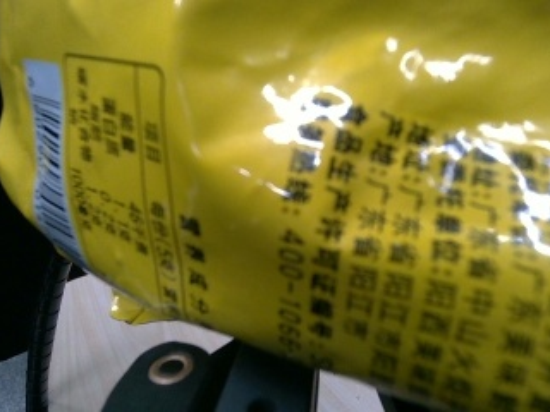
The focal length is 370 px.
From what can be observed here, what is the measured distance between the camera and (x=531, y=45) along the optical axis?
51 millimetres

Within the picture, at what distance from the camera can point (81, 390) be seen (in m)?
0.239

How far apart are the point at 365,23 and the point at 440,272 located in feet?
0.124

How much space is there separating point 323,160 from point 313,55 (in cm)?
1.7

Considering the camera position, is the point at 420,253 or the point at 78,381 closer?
the point at 420,253

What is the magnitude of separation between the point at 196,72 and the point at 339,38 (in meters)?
0.022

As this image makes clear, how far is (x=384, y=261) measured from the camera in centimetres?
5.1

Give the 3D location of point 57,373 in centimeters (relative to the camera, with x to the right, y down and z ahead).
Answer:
(-14.4, 11.2, 25.5)

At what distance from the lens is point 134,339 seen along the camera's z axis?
0.911 feet

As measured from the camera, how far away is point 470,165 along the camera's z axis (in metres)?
0.051

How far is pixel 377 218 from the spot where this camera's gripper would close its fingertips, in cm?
6.0

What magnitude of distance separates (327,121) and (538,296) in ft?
0.121

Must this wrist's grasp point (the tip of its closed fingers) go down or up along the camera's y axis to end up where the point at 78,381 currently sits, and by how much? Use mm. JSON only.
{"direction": "down", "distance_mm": 107}

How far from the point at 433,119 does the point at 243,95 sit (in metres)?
0.029

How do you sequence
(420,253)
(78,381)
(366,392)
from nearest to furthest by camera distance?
(420,253), (366,392), (78,381)

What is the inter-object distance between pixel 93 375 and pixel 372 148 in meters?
0.265

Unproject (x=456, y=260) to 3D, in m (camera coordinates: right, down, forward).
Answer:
(0.024, 0.007, 0.049)

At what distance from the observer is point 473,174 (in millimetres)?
51

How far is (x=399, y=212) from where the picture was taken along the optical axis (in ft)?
0.171

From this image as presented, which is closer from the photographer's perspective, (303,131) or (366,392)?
(303,131)

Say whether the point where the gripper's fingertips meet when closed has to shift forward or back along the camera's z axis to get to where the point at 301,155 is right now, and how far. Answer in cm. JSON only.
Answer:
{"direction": "back", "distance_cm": 5.7}

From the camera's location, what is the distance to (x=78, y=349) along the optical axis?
274mm

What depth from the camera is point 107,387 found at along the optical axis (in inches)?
9.41

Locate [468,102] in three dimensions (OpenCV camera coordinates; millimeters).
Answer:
(28, -15, 52)

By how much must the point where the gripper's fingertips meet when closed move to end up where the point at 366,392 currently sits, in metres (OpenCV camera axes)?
(0.039, 0.102, 0.102)

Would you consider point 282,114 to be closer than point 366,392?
Yes

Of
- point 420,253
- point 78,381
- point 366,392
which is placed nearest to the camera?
point 420,253
